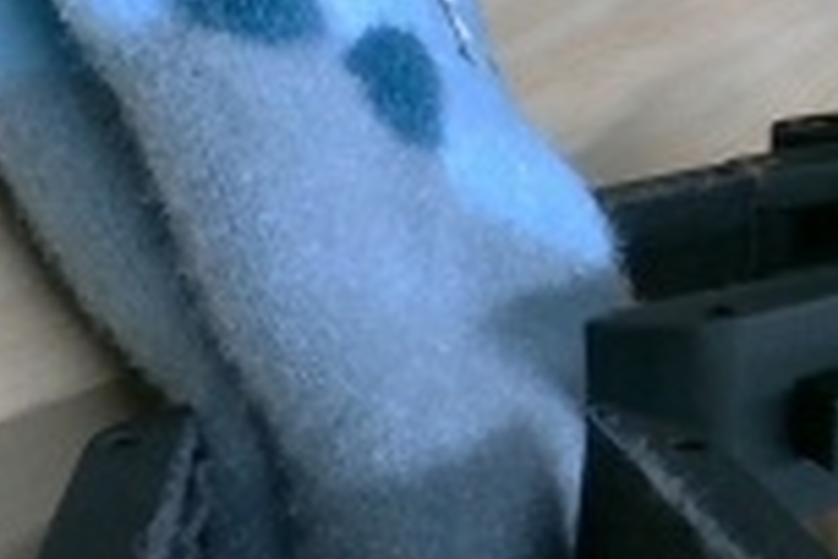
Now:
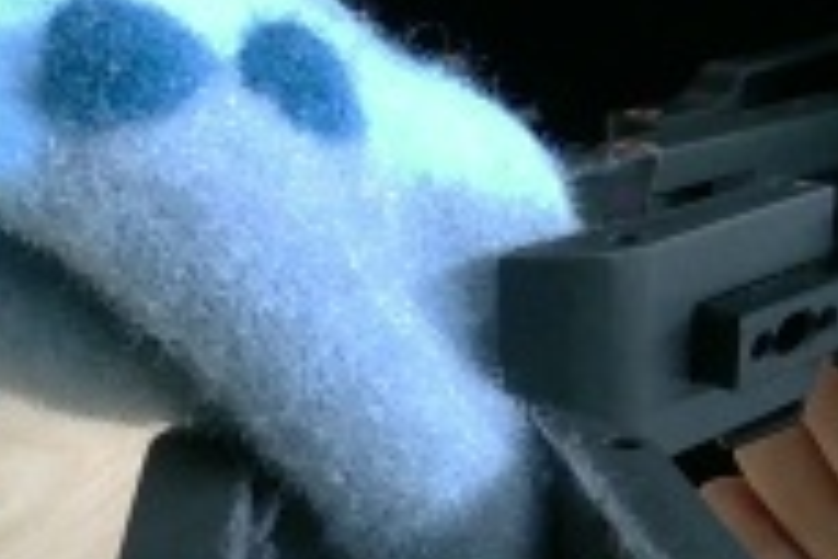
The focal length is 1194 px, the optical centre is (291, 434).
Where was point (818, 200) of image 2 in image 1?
moved
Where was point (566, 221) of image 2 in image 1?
moved
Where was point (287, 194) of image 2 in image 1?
moved
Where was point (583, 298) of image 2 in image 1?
moved
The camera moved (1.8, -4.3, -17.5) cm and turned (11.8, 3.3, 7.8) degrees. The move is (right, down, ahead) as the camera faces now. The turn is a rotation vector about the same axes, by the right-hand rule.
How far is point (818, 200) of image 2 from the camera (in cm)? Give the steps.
In image 1: it moved, so can't triangulate
Depth ~ 11.0 cm
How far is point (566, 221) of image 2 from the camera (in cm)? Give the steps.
In image 1: it moved, so can't triangulate
Depth ~ 11.4 cm
